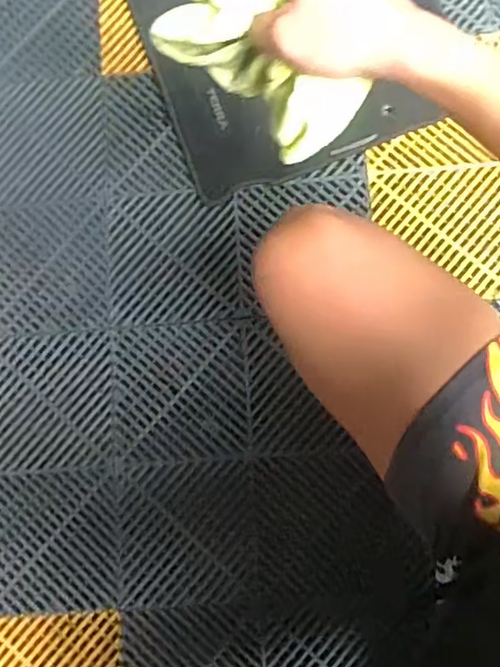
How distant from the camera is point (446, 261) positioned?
2.697 feet

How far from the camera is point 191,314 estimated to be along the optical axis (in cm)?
86.8

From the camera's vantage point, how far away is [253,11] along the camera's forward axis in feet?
1.27

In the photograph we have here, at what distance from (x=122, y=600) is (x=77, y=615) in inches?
2.90

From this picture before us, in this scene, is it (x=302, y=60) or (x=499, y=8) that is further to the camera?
(x=499, y=8)

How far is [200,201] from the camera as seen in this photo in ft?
2.85

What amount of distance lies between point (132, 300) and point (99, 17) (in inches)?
18.05

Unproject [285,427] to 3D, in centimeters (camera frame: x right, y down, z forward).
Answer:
(5.3, 13.6, 84.8)

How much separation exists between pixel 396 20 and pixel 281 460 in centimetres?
63.5

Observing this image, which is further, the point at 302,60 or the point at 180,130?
the point at 180,130

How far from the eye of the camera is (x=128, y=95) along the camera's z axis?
0.89m

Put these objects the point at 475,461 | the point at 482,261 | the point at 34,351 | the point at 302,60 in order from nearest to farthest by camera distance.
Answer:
the point at 302,60, the point at 475,461, the point at 482,261, the point at 34,351

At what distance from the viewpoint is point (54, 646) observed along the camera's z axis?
0.86 m

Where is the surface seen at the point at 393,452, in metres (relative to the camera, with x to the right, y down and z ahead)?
(0.124, 0.102, 0.496)

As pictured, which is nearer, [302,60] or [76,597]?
[302,60]

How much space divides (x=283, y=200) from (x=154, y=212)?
0.654 feet

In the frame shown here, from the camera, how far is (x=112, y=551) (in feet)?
2.82

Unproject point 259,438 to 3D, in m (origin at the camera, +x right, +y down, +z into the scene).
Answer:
(0.014, 0.152, 0.844)

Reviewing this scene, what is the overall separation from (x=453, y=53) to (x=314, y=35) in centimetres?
8.5

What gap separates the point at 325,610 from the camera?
32.29 inches

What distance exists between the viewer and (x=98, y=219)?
35.18 inches

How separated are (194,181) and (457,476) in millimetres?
589

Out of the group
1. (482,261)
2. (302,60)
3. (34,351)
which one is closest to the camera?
(302,60)
